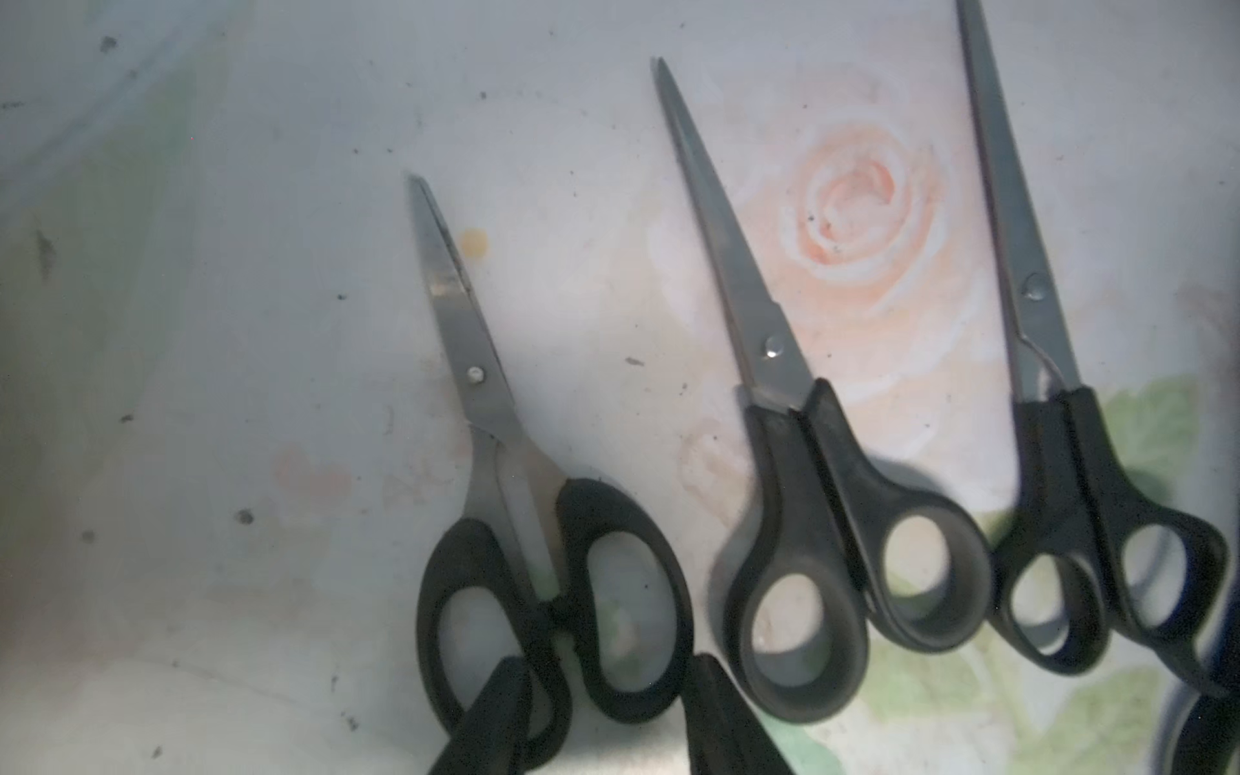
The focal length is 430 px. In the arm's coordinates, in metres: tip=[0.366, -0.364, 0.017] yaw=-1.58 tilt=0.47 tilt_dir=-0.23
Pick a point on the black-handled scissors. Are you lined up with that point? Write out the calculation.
Black-handled scissors: at (833, 507)
Going straight down, the gripper lands at: (607, 656)
Offset right in the image ≈ 0.050 m
Offset up in the image ≈ 0.030 m
Image right, in the arm's axes = (cos(yaw), sin(yaw)) = (cos(-1.58), sin(-1.58)) = (-0.009, -1.000)
Image up, in the arm's axes = (-sin(yaw), cos(yaw)) = (1.000, -0.009)
Move = offset right × image right + offset up × image up = 0.050 × (-0.009, -1.000) + 0.030 × (1.000, -0.009) = (0.030, -0.050) m
Target = tip + move = (0.366, -0.364) + (0.030, -0.050) = (0.396, -0.414) m
Length of the move = √(0.030² + (-0.050)²) = 0.058 m
Lined up (within 0.02 m)? 0.058 ≥ 0.02, so no
